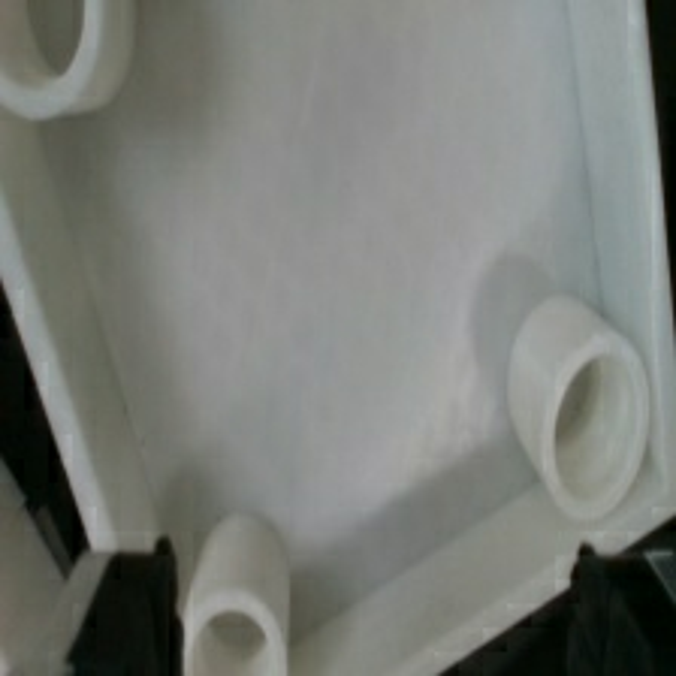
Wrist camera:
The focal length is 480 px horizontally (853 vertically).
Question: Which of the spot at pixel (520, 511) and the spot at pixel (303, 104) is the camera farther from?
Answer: spot at pixel (520, 511)

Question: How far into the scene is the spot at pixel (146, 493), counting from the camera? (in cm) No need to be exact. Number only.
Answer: 15

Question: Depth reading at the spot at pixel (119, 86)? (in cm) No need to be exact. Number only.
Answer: 13

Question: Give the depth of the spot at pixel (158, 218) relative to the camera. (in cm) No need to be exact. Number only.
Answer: 14

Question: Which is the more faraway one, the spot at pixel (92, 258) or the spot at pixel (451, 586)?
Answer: spot at pixel (451, 586)

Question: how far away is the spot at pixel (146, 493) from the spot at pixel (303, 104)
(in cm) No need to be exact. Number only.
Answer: 8

